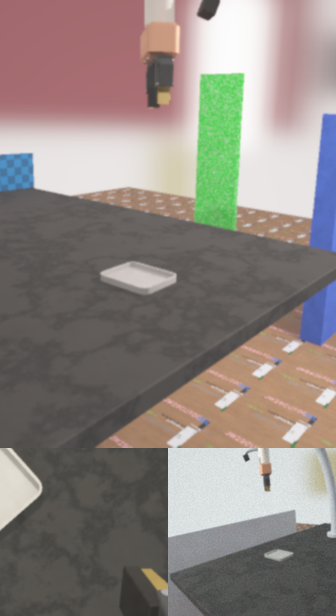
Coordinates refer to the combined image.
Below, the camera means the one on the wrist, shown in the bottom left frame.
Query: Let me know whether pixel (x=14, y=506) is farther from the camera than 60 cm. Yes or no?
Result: No.
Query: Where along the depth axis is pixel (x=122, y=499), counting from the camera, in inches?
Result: 18 in.
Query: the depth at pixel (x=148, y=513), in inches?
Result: 18 in.
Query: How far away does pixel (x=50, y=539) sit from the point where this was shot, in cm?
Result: 45 cm.
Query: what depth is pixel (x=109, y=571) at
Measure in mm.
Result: 483 mm.
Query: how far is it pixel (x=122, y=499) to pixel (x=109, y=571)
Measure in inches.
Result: 4 in.
